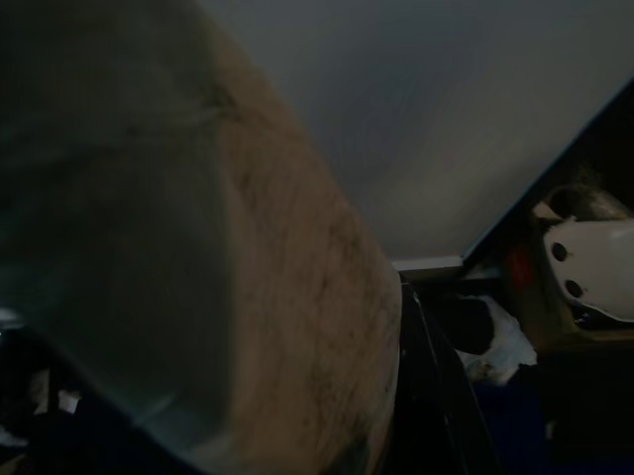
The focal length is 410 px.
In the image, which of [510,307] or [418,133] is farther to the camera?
[510,307]

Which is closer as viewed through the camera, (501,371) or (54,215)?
(54,215)

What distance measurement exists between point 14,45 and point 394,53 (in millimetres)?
279

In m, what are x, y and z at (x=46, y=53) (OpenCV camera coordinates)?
(-0.049, -0.033, 0.071)

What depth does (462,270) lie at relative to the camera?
0.76 m

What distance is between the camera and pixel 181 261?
0.07 metres

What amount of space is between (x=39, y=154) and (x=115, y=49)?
2.7 centimetres

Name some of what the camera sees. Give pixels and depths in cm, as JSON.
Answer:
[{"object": "blurred tan-grey mass", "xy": [199, 267], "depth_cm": 7.3}]

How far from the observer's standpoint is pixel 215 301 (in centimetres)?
7.3

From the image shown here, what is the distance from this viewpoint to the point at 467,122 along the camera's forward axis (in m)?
0.39

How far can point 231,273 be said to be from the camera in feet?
0.25

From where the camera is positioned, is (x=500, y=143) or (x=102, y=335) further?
(x=500, y=143)

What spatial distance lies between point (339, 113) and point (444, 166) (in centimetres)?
15.7

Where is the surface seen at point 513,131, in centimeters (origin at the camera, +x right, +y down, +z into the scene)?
(19.4, -10.5, 40.2)

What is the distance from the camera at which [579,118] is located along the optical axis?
1.283 feet

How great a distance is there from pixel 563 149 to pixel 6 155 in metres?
0.50

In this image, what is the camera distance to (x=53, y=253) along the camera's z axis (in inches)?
2.51

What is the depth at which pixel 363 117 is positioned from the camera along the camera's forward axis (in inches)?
14.31
